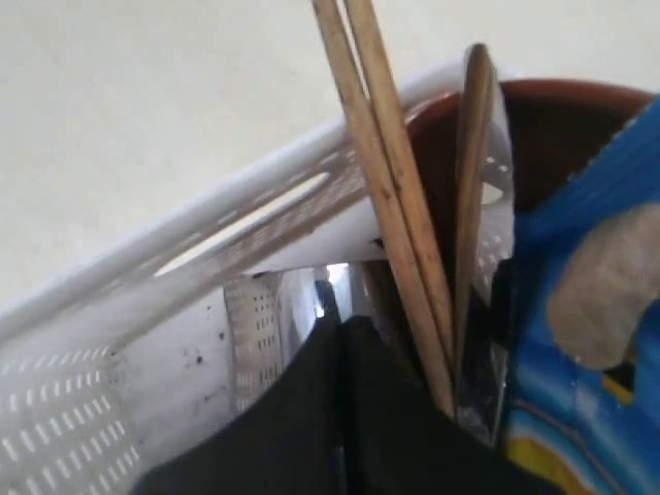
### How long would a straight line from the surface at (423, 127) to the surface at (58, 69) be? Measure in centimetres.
Roughly 14.2 centimetres in a straight line.

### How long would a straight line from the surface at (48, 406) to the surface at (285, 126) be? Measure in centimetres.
Roughly 12.3 centimetres in a straight line.

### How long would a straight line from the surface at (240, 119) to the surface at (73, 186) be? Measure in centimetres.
Roughly 6.4 centimetres in a straight line.

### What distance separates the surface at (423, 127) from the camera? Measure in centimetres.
Its depth is about 11.9 centimetres.

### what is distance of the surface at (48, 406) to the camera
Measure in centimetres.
12.4 centimetres or so.

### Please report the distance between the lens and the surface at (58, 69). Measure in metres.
It's about 0.186 metres away.

